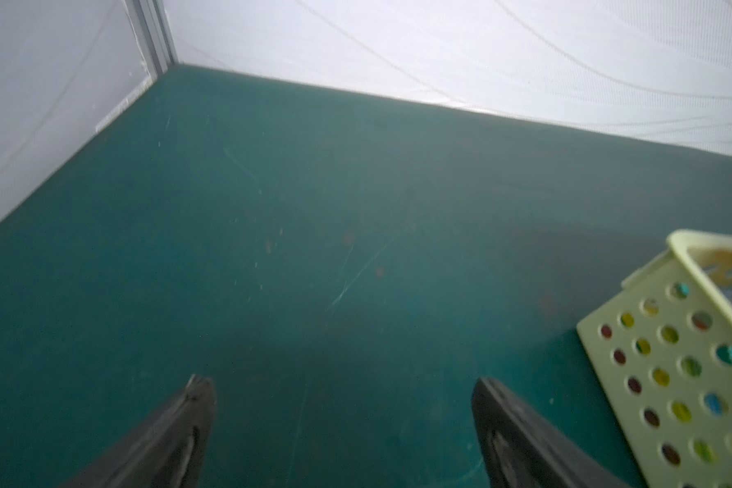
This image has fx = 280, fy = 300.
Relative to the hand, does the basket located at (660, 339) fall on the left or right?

That's right.

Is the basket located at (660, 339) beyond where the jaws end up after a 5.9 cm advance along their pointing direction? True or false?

False.

